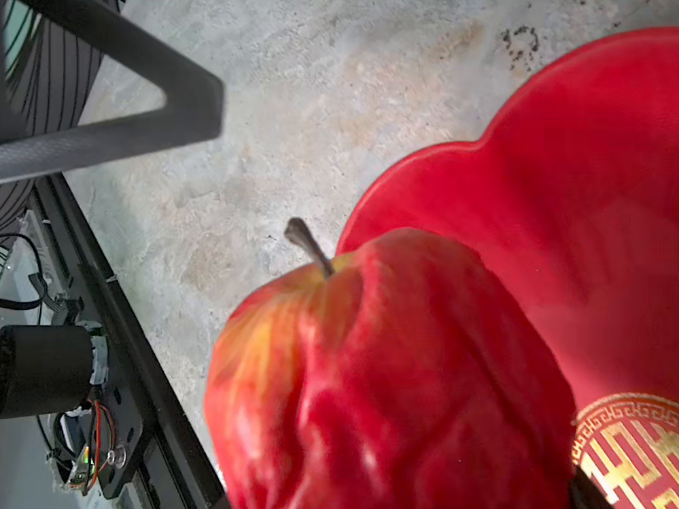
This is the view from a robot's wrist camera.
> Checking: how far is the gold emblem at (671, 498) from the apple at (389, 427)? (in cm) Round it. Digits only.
13
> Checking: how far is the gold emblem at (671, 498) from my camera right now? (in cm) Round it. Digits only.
14
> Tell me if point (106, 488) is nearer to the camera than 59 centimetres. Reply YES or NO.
YES
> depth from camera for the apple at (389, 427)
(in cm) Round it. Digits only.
7
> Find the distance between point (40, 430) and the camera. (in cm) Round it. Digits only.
50
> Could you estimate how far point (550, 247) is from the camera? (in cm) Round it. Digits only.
16
